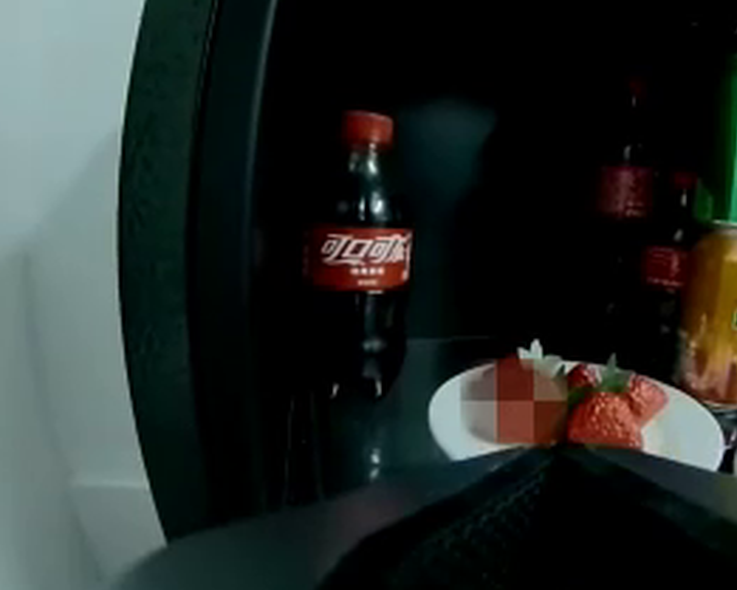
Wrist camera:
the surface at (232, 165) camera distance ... 114 mm.
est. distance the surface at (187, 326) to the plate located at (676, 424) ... 213 mm.
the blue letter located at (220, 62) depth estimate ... Blue letter not visible.
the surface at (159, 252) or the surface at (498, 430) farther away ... The surface at (498, 430).
